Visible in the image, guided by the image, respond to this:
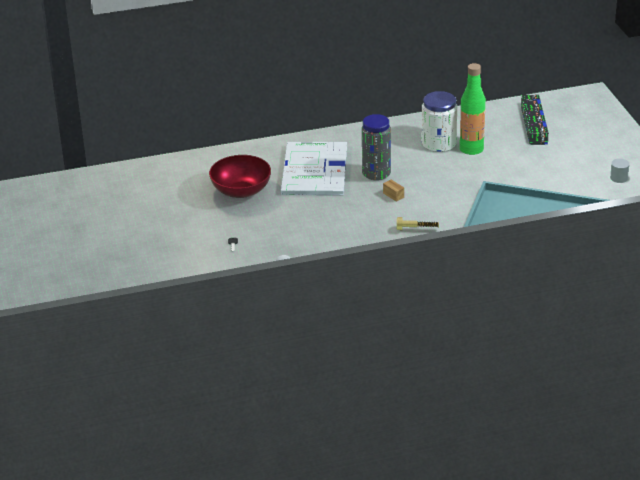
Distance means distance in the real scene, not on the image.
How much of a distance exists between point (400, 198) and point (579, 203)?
0.42 metres

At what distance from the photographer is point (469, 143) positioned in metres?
3.94

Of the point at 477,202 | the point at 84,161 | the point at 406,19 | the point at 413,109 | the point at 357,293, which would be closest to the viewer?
the point at 357,293

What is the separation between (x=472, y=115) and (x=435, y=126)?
0.10 metres

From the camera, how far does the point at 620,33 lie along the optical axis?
20.456ft

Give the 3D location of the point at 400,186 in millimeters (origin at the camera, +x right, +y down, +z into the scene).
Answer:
(190, -126, 3800)

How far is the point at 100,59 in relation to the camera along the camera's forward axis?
617.6 cm

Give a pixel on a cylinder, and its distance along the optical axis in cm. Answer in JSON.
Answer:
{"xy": [619, 170], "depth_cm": 381.9}

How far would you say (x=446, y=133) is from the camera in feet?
12.92

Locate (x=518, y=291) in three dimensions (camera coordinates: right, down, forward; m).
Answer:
(0.400, 0.104, 3.243)

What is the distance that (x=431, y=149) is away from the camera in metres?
3.97

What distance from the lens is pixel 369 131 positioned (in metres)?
3.80

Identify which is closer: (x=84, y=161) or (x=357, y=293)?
(x=357, y=293)

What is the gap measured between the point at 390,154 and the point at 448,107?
7.45 inches

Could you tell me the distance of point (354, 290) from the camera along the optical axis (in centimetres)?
313.0

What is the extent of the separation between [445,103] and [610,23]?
258.7cm

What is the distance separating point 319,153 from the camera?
3957 millimetres

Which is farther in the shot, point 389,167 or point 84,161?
point 84,161
